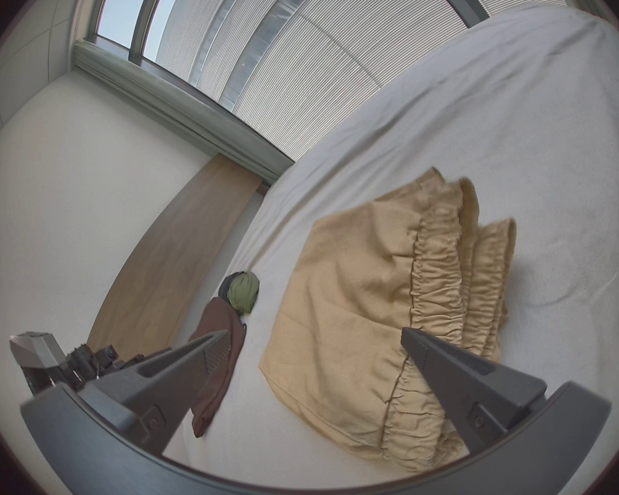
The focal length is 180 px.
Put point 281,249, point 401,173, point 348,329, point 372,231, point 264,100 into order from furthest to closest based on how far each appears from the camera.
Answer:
point 264,100 > point 281,249 > point 401,173 > point 372,231 > point 348,329

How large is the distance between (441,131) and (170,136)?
63.68 inches

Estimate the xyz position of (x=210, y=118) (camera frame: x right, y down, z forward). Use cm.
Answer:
(-62.9, -80.6, 92.1)

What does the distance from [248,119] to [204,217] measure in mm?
719

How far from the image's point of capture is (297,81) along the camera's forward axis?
0.804 meters

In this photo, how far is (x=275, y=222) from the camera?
0.637 m

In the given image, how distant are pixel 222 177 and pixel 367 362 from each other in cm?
132.0

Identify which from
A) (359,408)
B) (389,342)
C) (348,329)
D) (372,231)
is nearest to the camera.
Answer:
(359,408)

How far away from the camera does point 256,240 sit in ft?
2.391

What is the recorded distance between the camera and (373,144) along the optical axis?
0.355 m

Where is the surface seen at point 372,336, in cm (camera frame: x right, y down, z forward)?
(4.2, 6.0, 11.3)

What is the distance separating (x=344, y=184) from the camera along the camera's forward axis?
0.360 meters

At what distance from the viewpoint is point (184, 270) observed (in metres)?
0.839

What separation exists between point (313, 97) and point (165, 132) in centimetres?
111.3

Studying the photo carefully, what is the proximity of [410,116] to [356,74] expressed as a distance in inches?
29.89

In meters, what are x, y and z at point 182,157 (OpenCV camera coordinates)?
(-0.907, -0.630, 1.064)

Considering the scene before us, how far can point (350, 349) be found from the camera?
117 mm

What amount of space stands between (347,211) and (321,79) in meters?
1.015

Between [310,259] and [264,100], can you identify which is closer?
[310,259]

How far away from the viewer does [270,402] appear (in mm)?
204

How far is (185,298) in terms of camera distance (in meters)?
0.800

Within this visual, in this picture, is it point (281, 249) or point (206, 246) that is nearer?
point (281, 249)

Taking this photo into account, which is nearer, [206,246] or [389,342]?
[389,342]
